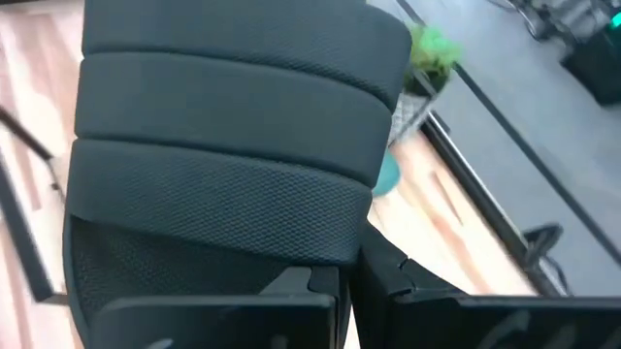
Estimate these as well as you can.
Comparing the spot at pixel x=126, y=66 and the spot at pixel x=510, y=210, the more distant object is the spot at pixel x=510, y=210.
Comparing the spot at pixel x=581, y=174 and the spot at pixel x=162, y=24, the more distant object is the spot at pixel x=581, y=174.
Comparing the spot at pixel x=44, y=282 and the spot at pixel x=169, y=178, the more distant object is the spot at pixel x=44, y=282.
The image puts the spot at pixel x=84, y=315 at a depth of 0.089 metres.
The distance separating the spot at pixel x=510, y=210 and the spot at pixel x=126, y=66 is roughly 1.920 metres.
